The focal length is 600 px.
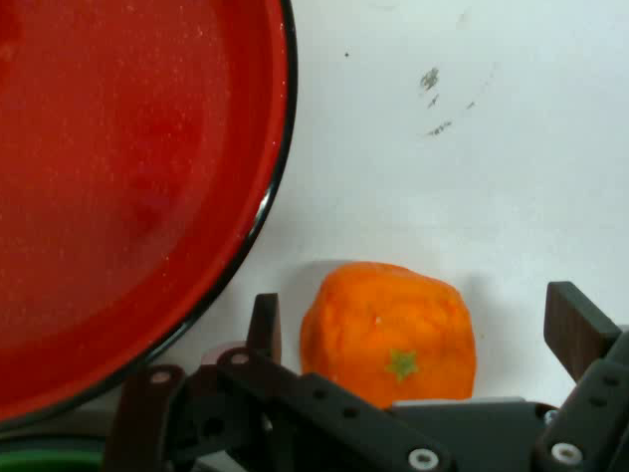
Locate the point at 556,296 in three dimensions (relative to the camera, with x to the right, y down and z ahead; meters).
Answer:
(0.070, 0.017, 0.175)

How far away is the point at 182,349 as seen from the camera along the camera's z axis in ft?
0.72

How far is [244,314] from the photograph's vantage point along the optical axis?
0.22 meters

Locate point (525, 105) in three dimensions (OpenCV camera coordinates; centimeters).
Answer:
(8.1, -5.0, 23.2)

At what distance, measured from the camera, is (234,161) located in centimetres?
21.2

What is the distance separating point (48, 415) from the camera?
0.20m

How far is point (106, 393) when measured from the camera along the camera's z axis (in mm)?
217

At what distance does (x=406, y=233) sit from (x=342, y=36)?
0.263ft

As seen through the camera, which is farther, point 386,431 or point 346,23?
point 346,23

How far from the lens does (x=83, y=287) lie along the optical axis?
218mm

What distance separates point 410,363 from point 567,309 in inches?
1.81

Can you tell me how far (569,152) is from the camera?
9.04 inches

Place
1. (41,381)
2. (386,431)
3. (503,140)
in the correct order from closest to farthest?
(386,431), (41,381), (503,140)

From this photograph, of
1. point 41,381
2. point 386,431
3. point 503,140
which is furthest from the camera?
point 503,140

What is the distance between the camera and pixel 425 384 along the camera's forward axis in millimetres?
178

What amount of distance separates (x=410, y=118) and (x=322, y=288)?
0.08 metres

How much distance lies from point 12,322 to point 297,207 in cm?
11.0

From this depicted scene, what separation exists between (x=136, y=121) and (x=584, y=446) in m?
0.19

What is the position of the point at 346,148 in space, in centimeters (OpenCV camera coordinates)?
(1.2, -3.3, 22.9)

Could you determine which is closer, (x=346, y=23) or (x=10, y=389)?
(x=10, y=389)

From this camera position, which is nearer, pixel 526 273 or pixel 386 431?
pixel 386 431

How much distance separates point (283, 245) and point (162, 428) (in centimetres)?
12.1

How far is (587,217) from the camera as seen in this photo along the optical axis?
0.23m
